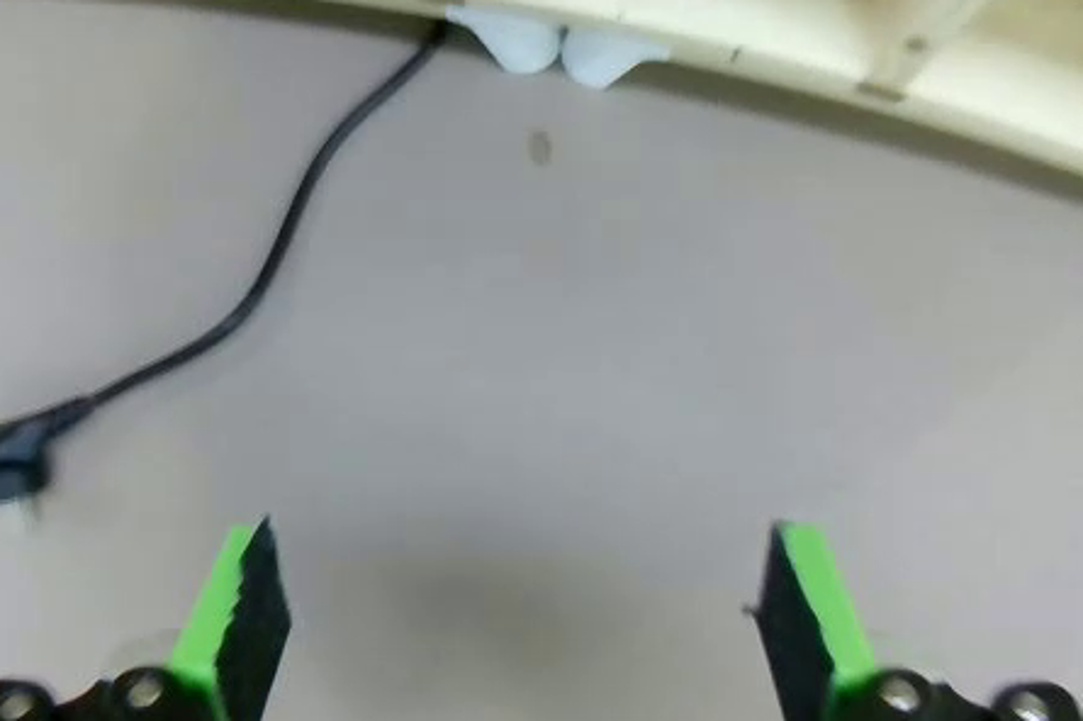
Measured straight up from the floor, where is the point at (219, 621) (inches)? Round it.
11 inches.
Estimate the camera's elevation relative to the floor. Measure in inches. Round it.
15 inches.
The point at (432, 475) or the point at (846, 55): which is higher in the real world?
The point at (846, 55).
